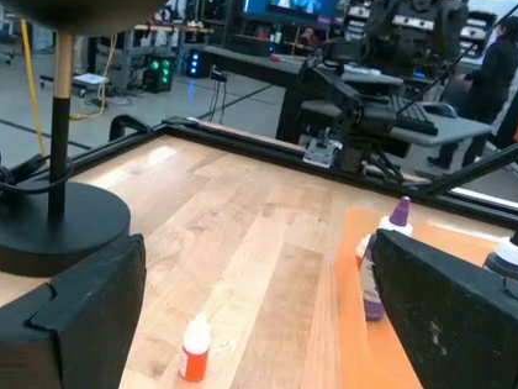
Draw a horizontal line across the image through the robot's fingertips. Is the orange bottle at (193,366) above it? No.
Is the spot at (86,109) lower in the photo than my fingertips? No.
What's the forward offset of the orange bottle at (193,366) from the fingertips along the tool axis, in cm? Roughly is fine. 12 cm along the approach axis.
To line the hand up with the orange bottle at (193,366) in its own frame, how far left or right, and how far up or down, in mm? In the end effector's frame, pointing the fingers straight at the orange bottle at (193,366) calls for a shift of 29 mm to the left and 165 mm down.
